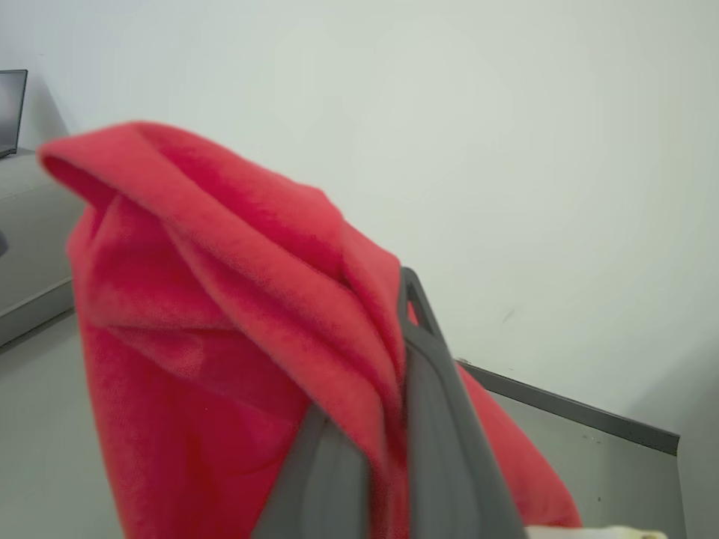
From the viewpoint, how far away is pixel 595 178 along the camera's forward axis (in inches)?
17.64

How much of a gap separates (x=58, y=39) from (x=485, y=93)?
1036 mm

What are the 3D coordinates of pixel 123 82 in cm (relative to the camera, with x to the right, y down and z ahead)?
(-52.8, -42.0, 83.1)

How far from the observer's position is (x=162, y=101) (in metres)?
0.792

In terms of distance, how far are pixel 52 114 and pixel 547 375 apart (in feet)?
4.605

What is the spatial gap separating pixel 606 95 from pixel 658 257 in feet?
0.696

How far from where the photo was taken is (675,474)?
1.866 feet

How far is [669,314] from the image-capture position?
0.476 meters

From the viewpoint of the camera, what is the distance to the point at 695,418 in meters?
0.525

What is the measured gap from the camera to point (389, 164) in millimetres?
588

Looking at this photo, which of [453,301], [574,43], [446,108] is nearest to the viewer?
[574,43]

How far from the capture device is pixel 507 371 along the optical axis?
667 millimetres

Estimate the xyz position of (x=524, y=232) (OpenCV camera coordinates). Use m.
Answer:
(0.238, -0.054, 0.528)

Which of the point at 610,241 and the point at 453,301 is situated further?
the point at 453,301

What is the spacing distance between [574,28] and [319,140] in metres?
0.393

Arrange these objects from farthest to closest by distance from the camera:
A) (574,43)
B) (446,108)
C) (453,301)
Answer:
(453,301) > (446,108) > (574,43)

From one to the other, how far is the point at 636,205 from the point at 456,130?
24.3 cm

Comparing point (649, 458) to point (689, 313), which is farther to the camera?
point (649, 458)

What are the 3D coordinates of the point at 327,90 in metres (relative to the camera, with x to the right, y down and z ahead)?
(-0.049, -0.282, 0.583)

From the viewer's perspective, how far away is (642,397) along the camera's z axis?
0.554 meters

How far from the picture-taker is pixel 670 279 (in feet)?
1.493

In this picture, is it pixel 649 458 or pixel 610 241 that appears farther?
pixel 649 458

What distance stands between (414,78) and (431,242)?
0.816 ft
